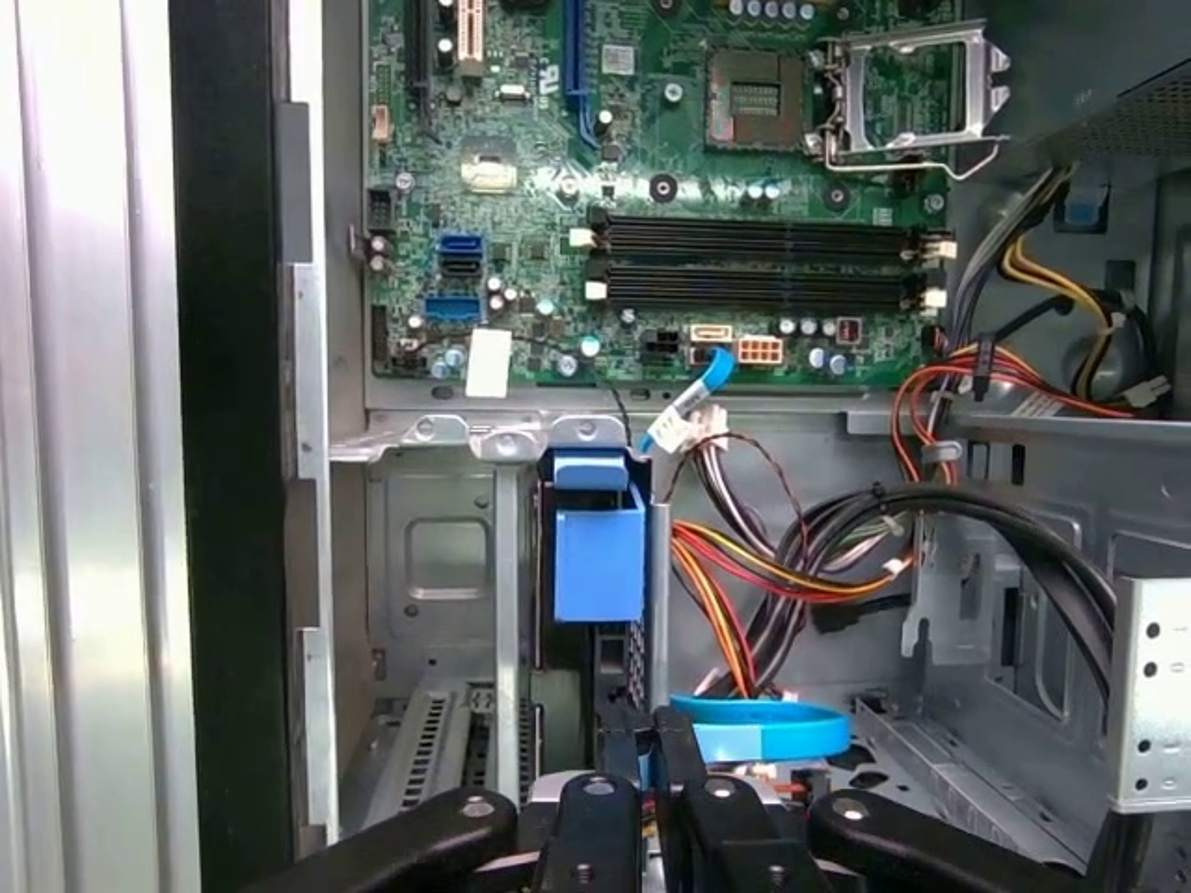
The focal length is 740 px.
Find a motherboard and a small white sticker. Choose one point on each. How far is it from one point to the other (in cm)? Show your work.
Motherboard: pixel (602, 185), depth ≈ 30.2 cm
Small white sticker: pixel (490, 358), depth ≈ 24.5 cm
Gap in the image plane ≈ 8.7 cm
Depth gap = 30.2 − 24.5 = 5.7 cm
Straight-line distance = √(gap in the image plane² + depth gap²) = √(8.7² + 5.7²) = 10.4 cm
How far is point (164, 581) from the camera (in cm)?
31.5
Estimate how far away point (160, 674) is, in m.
0.32
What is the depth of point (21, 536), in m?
0.31
